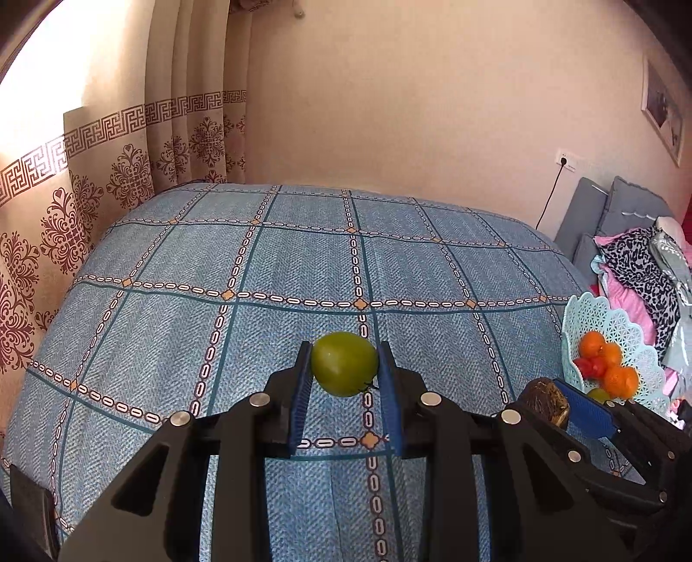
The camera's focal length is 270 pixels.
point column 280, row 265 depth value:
27.3 cm
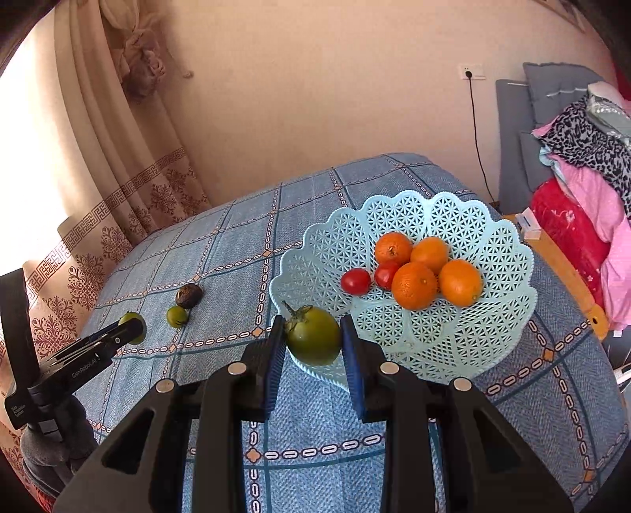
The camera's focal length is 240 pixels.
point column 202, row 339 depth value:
25.7 cm
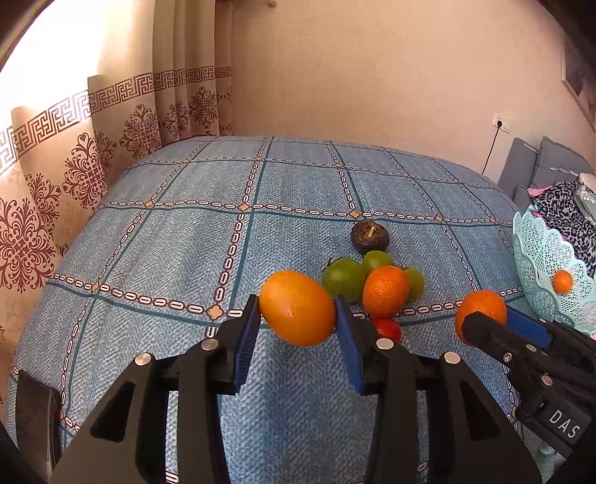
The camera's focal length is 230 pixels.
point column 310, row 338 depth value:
10.5 cm
